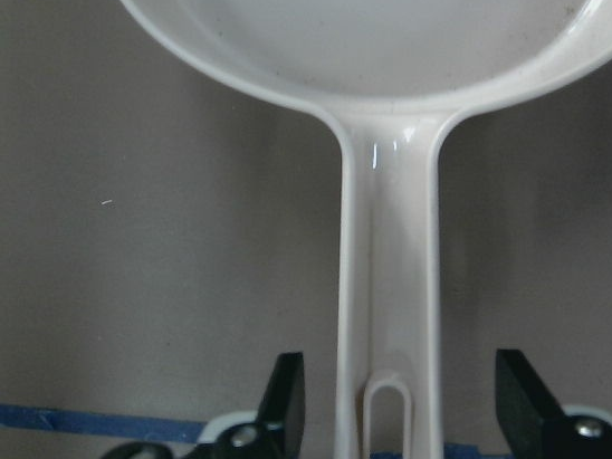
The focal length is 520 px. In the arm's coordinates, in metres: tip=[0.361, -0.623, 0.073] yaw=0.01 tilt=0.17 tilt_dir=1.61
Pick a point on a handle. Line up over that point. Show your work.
Handle: pixel (388, 330)
Spot straight below the gripper: (396, 372)
Offset right in the image ≈ -0.003 m
Offset up in the image ≈ 0.013 m
Image right, in the arm's axes = (cos(yaw), sin(yaw)) = (cos(0.01), sin(0.01)) = (1.000, 0.010)
Image up, in the arm's axes = (-sin(yaw), cos(yaw)) = (-0.010, 1.000)
Move = offset right · image right + offset up · image up = -0.003 · (1.000, 0.010) + 0.013 · (-0.010, 1.000) = (-0.003, 0.013) m
Target = tip + move = (0.361, -0.623) + (-0.003, 0.013) = (0.358, -0.610) m
Length of the move = √((-0.003)² + 0.013²) = 0.013 m
Lined up before the move (within 0.02 m)? 0.013 < 0.02, so yes
